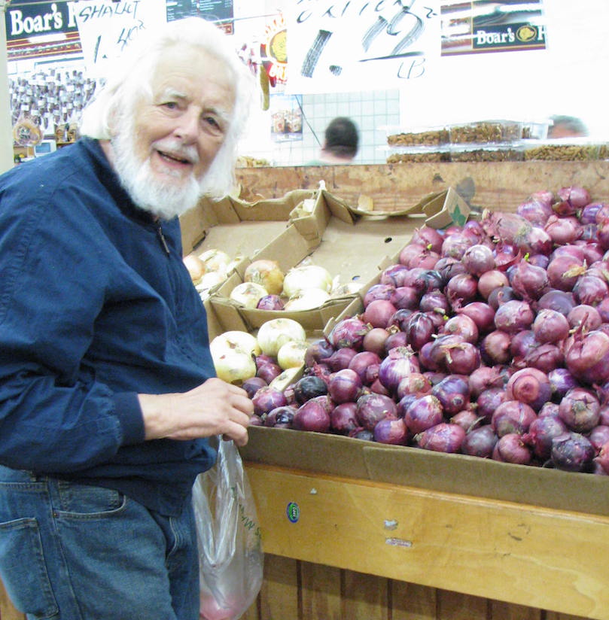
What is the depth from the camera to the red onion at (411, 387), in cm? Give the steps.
Opposite edges: (396, 389), (429, 382)
True span across the view ≈ 8.2 cm
Span in pixels = sqrt((429 - 396)^2 + (389 - 382)^2) = 34 px
Focal length ≈ 680 px
Distance from the camera = focal length * true span / span in pixels = 680 * 8.2 / 34 = 164.0 cm
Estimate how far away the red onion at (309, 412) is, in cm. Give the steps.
Opposite edges: (293, 417), (330, 418)
True span across the view ≈ 9.0 cm
Span in pixels = sqrt((330 - 293)^2 + (418 - 417)^2) = 37 px
Distance from the camera = focal length * true span / span in pixels = 680 * 9.0 / 37 = 165.4 cm
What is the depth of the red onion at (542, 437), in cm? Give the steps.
Opposite edges: (557, 416), (532, 452)
True span across the view ≈ 8.8 cm
Span in pixels = sqrt((557 - 532)^2 + (452 - 416)^2) = 44 px
Distance from the camera = focal length * true span / span in pixels = 680 * 8.8 / 44 = 136.0 cm
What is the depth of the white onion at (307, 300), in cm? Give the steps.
Opposite edges: (285, 304), (330, 296)
True span across the view ≈ 16.8 cm
Span in pixels = sqrt((330 - 285)^2 + (304 - 296)^2) = 46 px
Distance from the camera = focal length * true span / span in pixels = 680 * 16.8 / 46 = 248.3 cm
